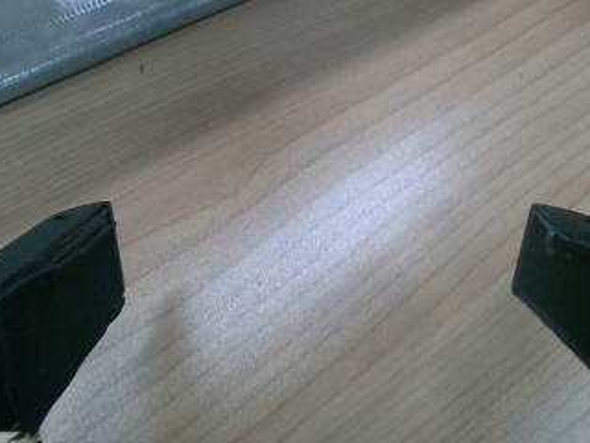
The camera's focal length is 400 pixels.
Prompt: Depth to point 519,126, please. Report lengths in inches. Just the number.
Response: 6

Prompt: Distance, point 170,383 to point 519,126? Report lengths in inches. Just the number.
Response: 6

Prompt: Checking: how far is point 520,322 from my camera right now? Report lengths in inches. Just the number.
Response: 5

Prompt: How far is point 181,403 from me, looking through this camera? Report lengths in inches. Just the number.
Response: 4

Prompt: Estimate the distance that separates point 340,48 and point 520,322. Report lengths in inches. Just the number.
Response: 5

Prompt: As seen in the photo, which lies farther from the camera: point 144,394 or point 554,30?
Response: point 554,30

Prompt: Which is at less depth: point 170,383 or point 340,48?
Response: point 170,383

